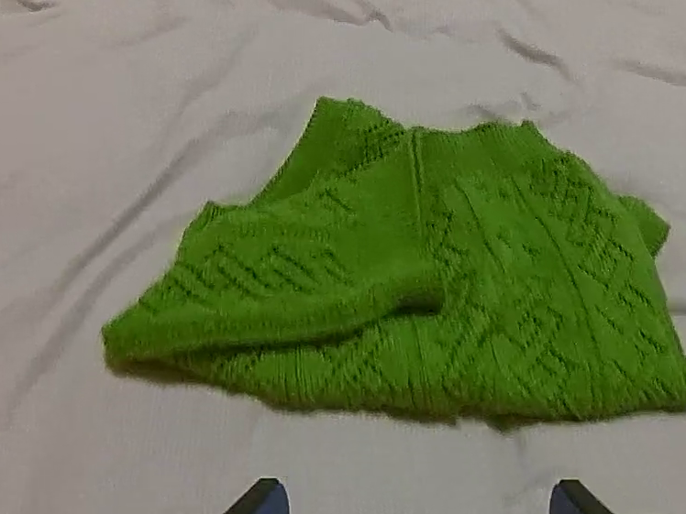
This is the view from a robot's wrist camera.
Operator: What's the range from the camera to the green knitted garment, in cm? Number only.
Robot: 44.5
